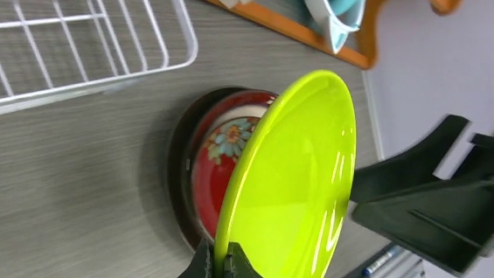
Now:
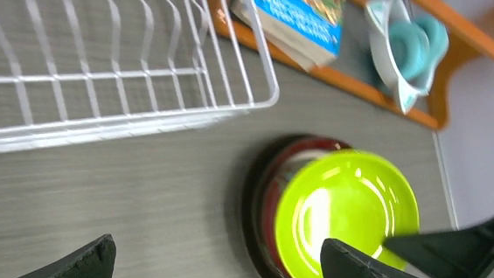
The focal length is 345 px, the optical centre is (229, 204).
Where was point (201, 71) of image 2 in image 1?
[99, 15]
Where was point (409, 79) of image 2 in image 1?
[340, 15]
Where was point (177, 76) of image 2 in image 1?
[69, 24]
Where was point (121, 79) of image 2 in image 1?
out of view
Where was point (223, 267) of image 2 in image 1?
[156, 245]
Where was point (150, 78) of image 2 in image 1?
[32, 28]
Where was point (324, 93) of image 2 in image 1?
[252, 35]
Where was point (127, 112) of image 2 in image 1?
[8, 75]
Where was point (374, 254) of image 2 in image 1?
[312, 218]
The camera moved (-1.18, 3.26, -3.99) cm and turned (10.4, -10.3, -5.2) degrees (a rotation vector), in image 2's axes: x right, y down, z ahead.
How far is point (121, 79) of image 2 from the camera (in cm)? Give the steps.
Match in image 1: out of view, so can't triangulate
Depth by eye: about 36.8 cm
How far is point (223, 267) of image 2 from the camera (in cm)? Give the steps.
Match in image 1: (156, 245)
Lens distortion: small
Without the rotation = (156, 245) rotated by (-10.4, 10.3, 5.2) degrees = (211, 305)
Parallax in y = 305 - 267 = 38 px
Pixels from centre = 305 - 204 = 101 px
Depth = (focal length * move down - pixels from centre * move ahead) / parallax = (345 * 3.26 - 101 * (-3.99)) / 38 = (1124.7 - (-402.99)) / 38 = 1527.69 / 38 = 40.2 cm
